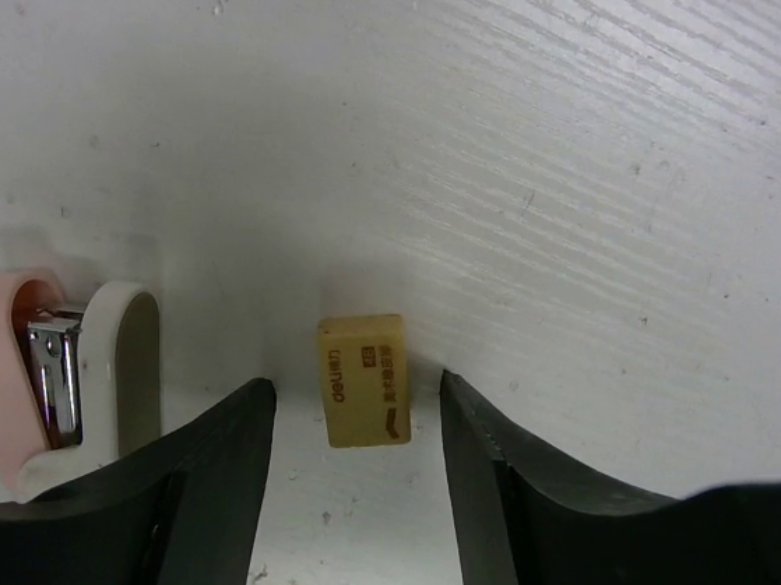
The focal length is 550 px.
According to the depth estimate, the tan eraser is 137 mm from the camera.
